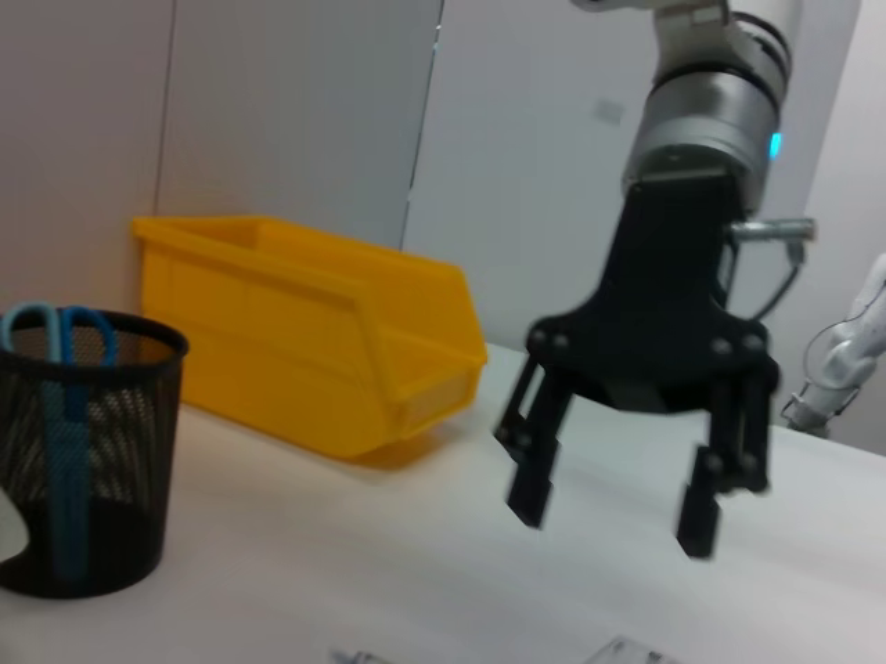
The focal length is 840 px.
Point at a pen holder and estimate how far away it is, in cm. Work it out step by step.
Pixel: (83, 471)
Edges: (94, 309), (94, 595)
Size in pixels = 595 − 309 = 286 px
Actual size ≈ 12.7 cm
Distance from the camera = focal length × actual size / size in pixels = 840 × 12.7 / 286 = 37.3 cm
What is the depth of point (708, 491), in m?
0.319
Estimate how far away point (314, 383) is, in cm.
52.3
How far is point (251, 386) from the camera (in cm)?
54.7
